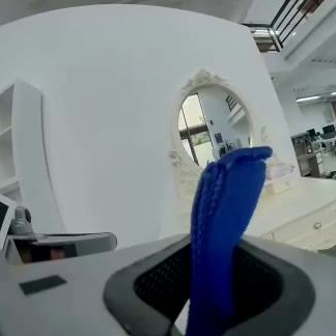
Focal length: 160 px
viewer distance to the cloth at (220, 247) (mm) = 79
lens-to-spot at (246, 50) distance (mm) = 840
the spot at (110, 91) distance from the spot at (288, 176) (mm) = 1167
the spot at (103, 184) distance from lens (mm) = 945
